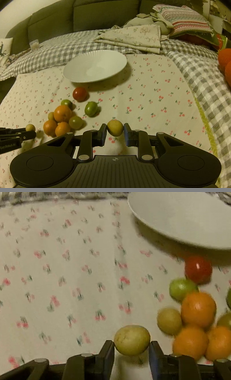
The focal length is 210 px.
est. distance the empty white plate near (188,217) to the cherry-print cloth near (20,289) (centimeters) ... 30.9
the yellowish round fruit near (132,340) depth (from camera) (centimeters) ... 14.2
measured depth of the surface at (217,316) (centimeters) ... 23.0
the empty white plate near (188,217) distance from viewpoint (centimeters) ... 36.9
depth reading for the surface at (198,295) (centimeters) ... 20.6
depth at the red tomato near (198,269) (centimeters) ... 25.1
